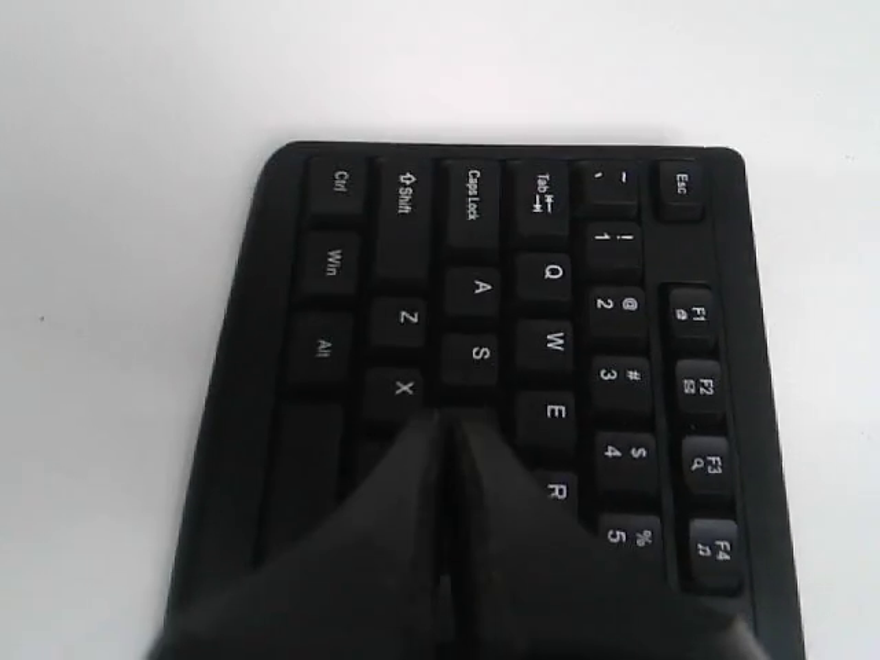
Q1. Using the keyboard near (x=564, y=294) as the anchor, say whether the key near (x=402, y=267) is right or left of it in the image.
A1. Left

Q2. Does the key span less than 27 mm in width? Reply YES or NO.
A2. YES

